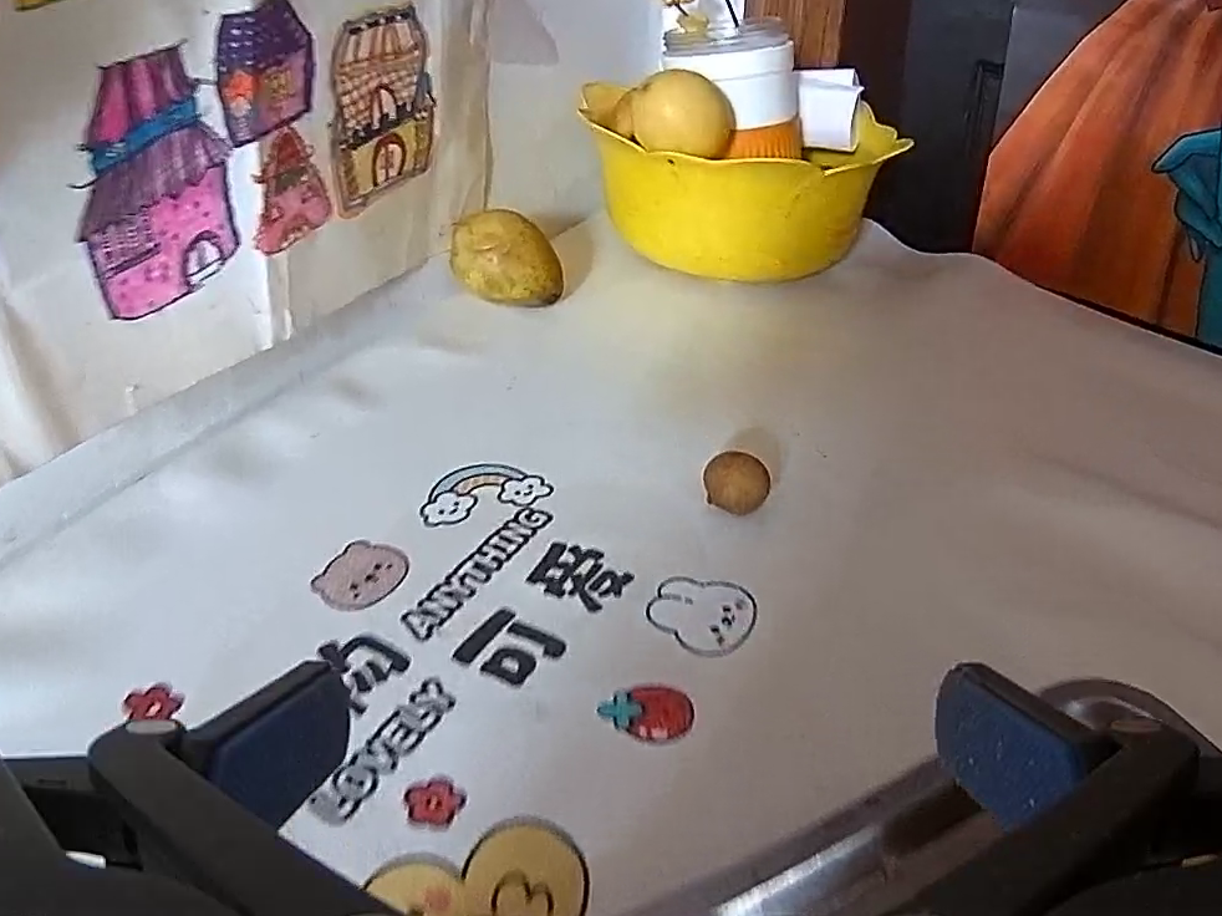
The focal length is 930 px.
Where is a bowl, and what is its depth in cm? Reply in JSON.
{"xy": [741, 215], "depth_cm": 53.6}
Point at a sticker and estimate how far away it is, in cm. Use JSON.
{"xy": [712, 615], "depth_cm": 34.9}
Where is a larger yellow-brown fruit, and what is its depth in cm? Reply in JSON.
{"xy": [678, 110], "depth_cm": 49.5}
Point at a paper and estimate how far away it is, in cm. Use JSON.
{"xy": [194, 86], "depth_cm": 34.1}
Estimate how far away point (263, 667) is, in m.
0.31
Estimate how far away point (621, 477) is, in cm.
41.8
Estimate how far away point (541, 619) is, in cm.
34.2
